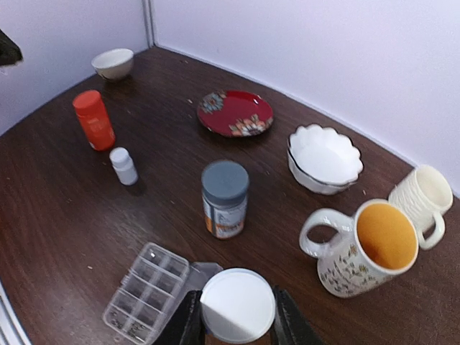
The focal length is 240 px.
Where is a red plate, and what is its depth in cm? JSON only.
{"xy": [228, 113], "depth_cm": 49.6}
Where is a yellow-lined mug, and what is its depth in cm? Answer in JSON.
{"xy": [372, 248], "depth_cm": 28.4}
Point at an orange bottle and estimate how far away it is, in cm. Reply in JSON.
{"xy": [88, 104], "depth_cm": 34.5}
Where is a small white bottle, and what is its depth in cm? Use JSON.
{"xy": [122, 162], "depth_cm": 34.3}
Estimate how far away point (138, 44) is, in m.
0.757
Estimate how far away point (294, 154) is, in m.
0.407
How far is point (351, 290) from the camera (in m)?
0.247
